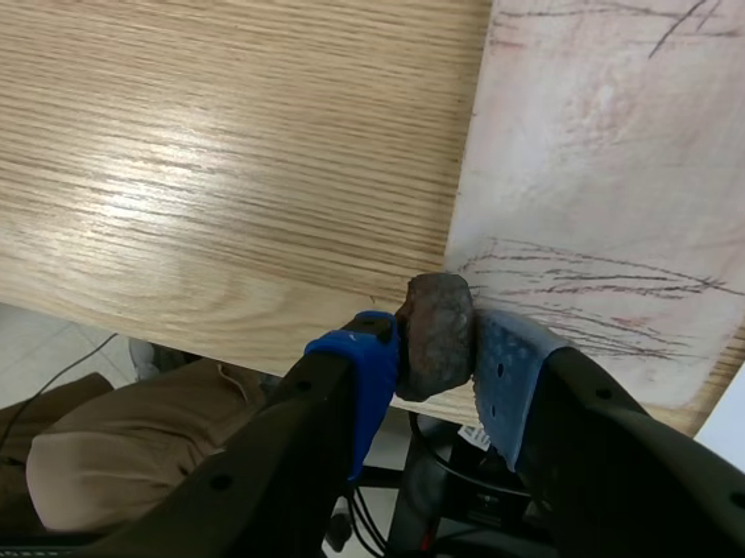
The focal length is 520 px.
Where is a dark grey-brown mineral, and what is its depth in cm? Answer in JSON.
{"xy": [439, 329], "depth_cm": 13.9}
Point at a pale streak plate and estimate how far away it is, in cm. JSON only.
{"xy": [612, 158], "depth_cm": 9.8}
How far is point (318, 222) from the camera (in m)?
0.130
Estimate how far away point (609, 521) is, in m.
0.095
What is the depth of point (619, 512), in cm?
9.2
